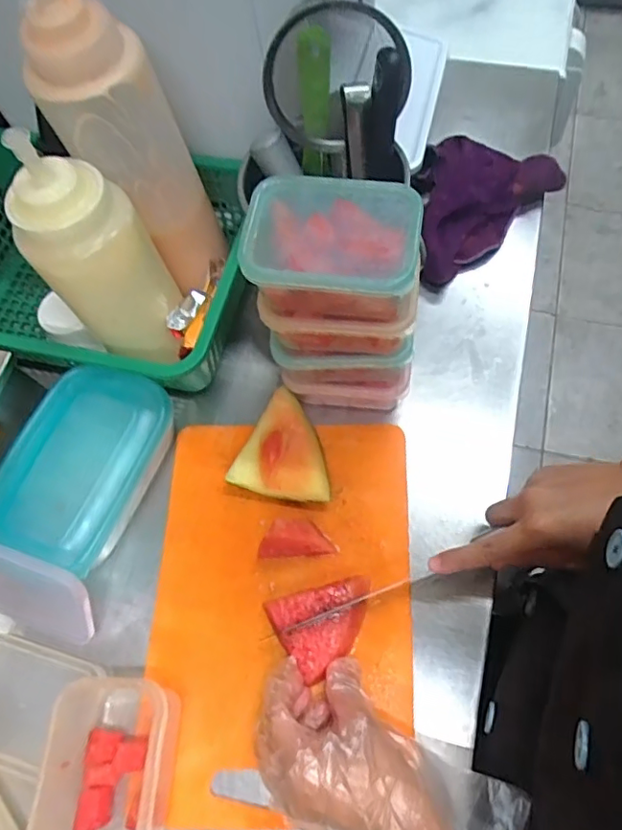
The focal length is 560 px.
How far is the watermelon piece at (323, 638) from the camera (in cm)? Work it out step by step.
Edges: (265, 613), (369, 583)
Physical span ≈ 8.2 cm
Span in the image = √((369 - 265)² + (613 - 583)²) = 108 px
Distance = focal length · physical span / span in the image = 560 · 8.2 / 108 = 42.5 cm
